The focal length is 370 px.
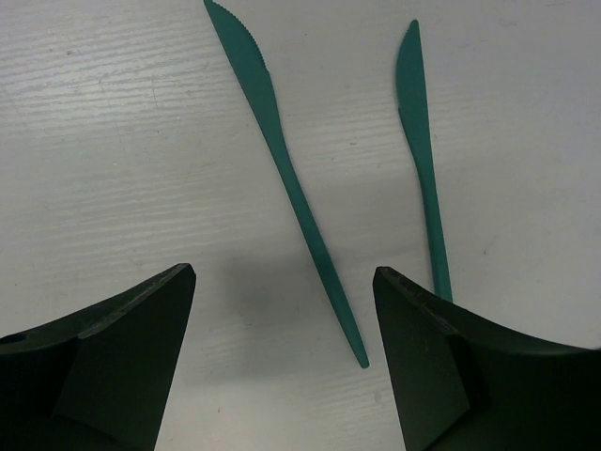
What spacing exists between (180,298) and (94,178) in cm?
7.4

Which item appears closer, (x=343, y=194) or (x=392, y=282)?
(x=392, y=282)

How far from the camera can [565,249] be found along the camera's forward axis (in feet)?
0.64

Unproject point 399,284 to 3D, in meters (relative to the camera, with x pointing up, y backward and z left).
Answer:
(-0.017, -0.118, -0.033)

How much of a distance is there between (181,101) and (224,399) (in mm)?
151

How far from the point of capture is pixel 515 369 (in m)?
0.05

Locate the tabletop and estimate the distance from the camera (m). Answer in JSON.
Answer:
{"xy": [103, 132], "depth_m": 0.160}

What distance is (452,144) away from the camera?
0.18 meters

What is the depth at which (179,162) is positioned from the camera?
166mm

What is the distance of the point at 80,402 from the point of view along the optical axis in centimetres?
7.3

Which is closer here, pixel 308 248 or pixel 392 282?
pixel 392 282

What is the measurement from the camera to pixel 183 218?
0.17 metres

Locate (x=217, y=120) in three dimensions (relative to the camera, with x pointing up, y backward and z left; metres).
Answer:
(0.049, -0.164, 0.036)

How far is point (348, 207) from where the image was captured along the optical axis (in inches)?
7.04

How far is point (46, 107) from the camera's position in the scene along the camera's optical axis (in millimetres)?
156

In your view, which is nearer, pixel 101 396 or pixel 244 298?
pixel 101 396

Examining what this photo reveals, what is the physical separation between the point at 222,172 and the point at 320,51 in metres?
0.07

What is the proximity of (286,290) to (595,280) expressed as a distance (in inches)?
6.77
